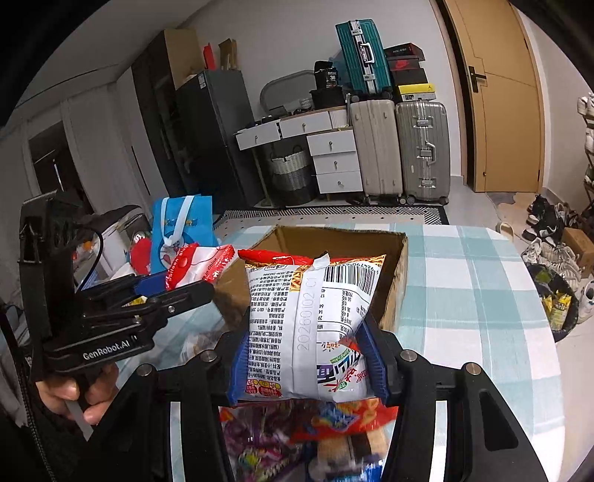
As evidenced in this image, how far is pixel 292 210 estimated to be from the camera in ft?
7.654

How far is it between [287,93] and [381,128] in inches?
49.96

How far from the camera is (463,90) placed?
1.634 m

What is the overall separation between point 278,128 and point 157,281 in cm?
212.8

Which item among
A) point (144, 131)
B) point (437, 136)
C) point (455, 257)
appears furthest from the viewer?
point (144, 131)

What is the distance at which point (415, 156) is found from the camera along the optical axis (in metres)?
1.700

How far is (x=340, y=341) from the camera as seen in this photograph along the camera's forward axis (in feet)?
0.301

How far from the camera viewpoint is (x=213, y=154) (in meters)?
2.353

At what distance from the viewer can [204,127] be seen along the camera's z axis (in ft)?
7.194

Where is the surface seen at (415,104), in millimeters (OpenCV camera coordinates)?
(909, -1287, 1453)

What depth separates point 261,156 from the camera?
240.1 centimetres

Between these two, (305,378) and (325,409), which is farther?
(325,409)

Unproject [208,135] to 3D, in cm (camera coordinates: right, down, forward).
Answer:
(-116.9, -143.1, 222.6)

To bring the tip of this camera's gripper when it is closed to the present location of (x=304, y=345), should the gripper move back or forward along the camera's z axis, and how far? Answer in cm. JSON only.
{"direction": "back", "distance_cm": 3.8}

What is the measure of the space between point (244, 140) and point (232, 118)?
1.603 ft

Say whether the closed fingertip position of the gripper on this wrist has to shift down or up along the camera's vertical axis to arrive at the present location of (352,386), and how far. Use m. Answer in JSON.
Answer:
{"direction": "down", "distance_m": 0.019}

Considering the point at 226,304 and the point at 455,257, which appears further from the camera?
the point at 455,257

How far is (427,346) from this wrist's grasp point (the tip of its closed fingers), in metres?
0.221

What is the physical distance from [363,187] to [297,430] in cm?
213.8

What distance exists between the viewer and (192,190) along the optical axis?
116.74 inches

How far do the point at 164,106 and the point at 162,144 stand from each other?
620mm

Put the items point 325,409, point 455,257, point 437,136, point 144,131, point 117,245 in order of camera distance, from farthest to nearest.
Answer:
point 144,131 > point 437,136 > point 117,245 > point 455,257 > point 325,409

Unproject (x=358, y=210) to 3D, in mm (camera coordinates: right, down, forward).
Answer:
(456, -429, 2030)

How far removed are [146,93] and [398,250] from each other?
422.4 cm

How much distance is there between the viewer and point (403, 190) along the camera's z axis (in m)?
1.957

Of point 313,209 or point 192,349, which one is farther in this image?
point 313,209

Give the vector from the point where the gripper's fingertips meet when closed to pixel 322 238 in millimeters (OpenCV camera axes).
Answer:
(21, -63, 212)
